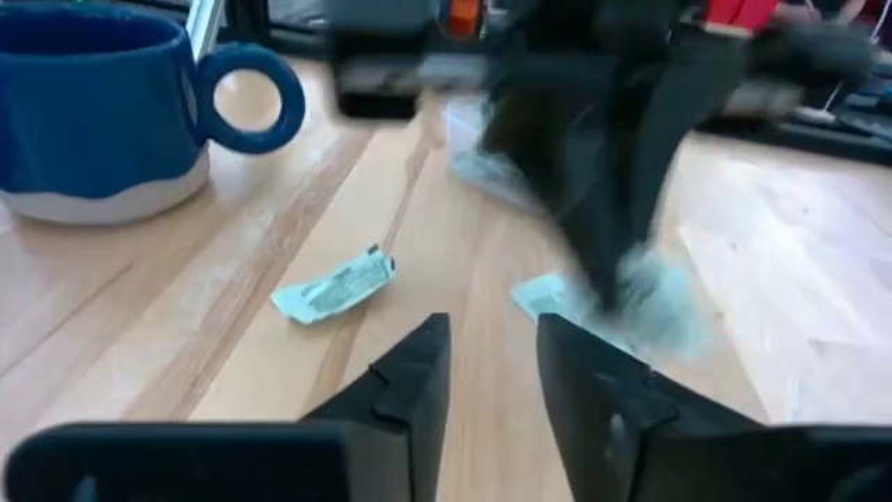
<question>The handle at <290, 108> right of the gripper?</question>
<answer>no</answer>
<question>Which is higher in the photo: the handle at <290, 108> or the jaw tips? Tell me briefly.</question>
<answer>The handle at <290, 108> is higher in the photo.</answer>
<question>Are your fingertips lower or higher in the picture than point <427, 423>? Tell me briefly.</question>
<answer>The fingertips are higher in the picture.</answer>
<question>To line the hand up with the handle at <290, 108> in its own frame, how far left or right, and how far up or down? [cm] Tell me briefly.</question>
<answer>Move 10.7 cm to the left and 4.2 cm up.</answer>
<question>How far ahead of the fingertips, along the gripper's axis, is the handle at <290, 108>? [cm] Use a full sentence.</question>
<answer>To be level with the handle at <290, 108>, the gripper must still advance 19.3 cm.</answer>
